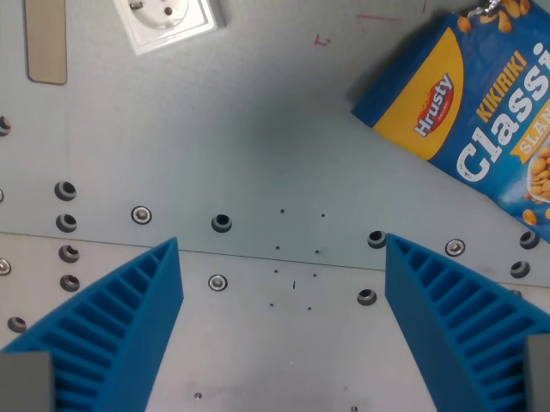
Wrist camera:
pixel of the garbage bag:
Not visible.
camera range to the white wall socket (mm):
359
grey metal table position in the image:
(x=257, y=129)
